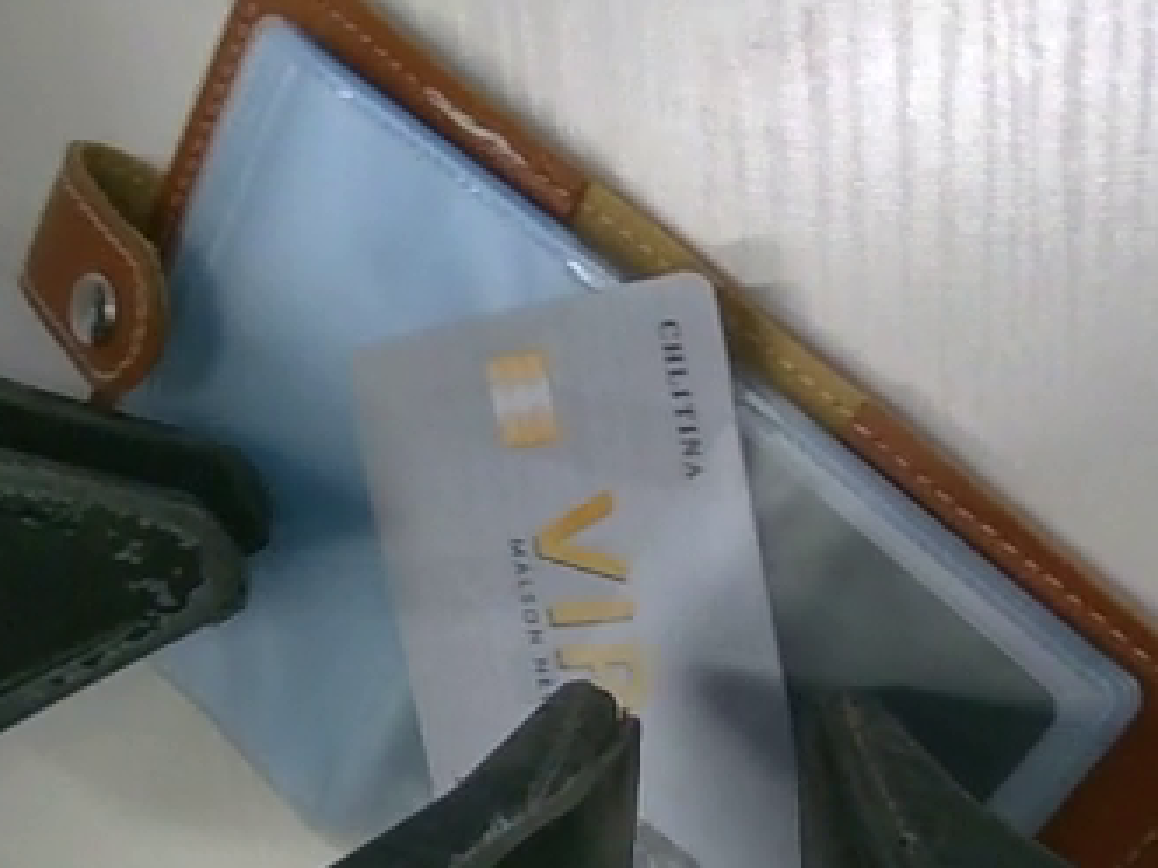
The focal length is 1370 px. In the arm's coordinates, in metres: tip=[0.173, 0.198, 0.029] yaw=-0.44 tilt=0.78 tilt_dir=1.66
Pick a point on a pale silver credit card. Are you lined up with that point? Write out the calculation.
Pale silver credit card: pixel (589, 523)
Spot straight below the gripper: (769, 704)
Error right in the picture ≈ -0.025 m
Error up in the picture ≈ 0.019 m
Picture right, in the arm's axes = (cos(yaw), sin(yaw)) = (cos(-0.44), sin(-0.44)) = (0.905, -0.426)
Picture up, in the arm's axes = (-sin(yaw), cos(yaw)) = (0.426, 0.905)
Move = error right · picture right + error up · picture up = -0.025 · (0.905, -0.426) + 0.019 · (0.426, 0.905) = (-0.015, 0.028) m
New position = tip + move = (0.173, 0.198) + (-0.015, 0.028) = (0.158, 0.226) m
Length of the move = √((-0.015)² + 0.028²) = 0.032 m
Lined up (within 0.02 m)? 0.032 ≥ 0.02, so no
